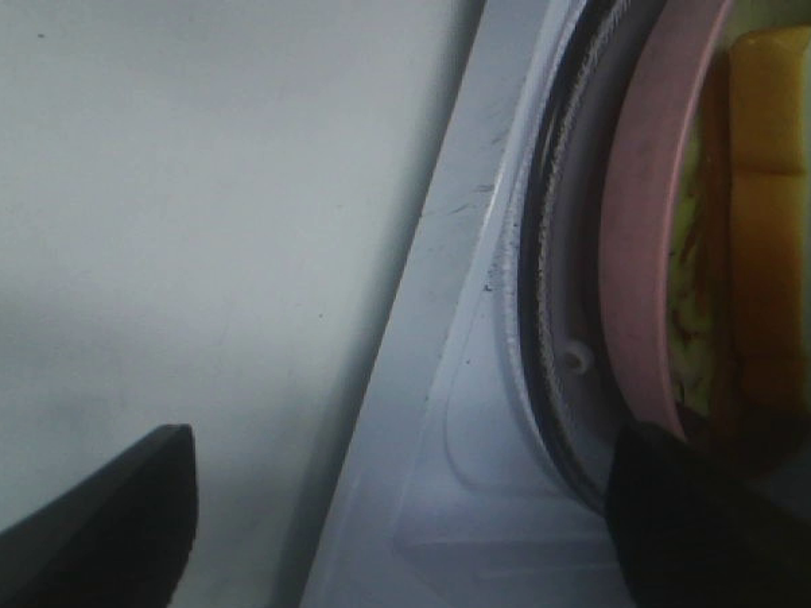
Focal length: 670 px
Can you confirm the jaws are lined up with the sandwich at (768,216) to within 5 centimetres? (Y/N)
N
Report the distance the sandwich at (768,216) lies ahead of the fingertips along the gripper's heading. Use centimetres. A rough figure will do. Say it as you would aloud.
ten centimetres
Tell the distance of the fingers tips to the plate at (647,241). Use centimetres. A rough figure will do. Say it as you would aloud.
eleven centimetres
